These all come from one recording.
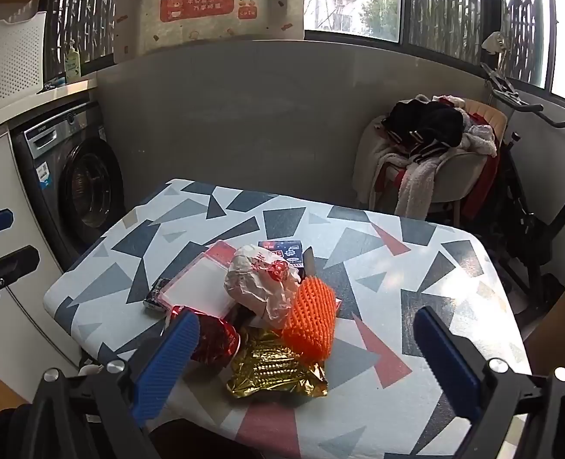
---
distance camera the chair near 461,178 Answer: About 89.8cm
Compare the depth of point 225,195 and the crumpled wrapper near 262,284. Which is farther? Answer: Point 225,195
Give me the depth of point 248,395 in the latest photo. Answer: About 28.0cm
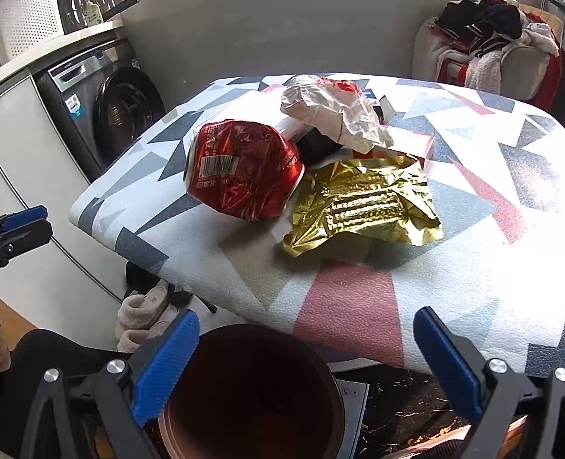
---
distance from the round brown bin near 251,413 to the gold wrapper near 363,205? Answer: About 44.8cm
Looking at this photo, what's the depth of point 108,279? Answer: About 79.8cm
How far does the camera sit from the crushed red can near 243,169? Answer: About 22.4cm
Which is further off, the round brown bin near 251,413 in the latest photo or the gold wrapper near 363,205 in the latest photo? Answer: The round brown bin
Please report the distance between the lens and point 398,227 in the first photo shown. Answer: About 61.1cm
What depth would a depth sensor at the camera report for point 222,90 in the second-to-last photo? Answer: About 111.8cm
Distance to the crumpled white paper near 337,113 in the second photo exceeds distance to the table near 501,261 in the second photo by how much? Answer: About 6.7cm
